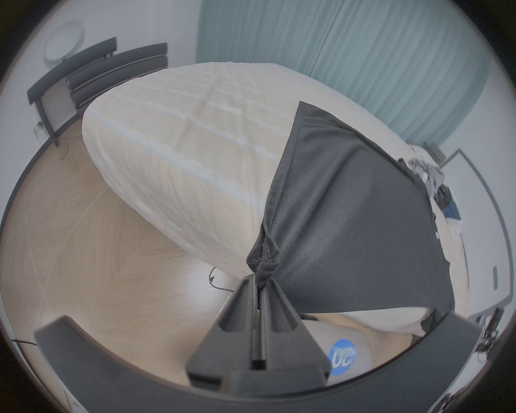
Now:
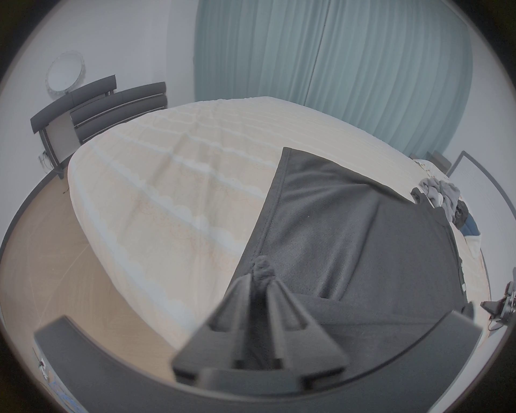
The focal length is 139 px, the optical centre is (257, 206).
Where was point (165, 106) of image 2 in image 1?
[166, 67]
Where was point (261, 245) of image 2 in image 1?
[285, 155]
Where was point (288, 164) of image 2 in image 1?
[298, 117]
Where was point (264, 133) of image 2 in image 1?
[277, 94]
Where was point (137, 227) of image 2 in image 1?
[190, 141]
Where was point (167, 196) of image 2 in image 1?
[211, 124]
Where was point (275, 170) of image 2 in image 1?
[288, 120]
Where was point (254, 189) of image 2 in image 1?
[275, 128]
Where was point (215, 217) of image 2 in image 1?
[251, 139]
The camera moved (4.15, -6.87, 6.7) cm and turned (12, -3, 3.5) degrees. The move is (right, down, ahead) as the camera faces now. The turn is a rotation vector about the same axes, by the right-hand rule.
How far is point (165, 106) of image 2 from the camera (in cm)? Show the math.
Match in image 1: (166, 67)
Lens distortion: too large to triangulate
Depth ≈ 142.4 cm
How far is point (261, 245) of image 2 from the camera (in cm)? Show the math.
Match in image 1: (285, 155)
Lens distortion: small
Corrected for the turn = (285, 155) rotated by (-12, 3, -3.5) degrees = (289, 184)
Disparity in y = 184 − 245 = -61 px
Pixels from centre = 184 − 206 = -22 px
Depth = (focal length × move down − pixels from centre × move ahead) / disparity = (139 × (-6.87) − (-22) × 6.7) / (-61) = (-954.93 − (-147.4)) / (-61) = -807.53 / (-61) = 13.2 cm
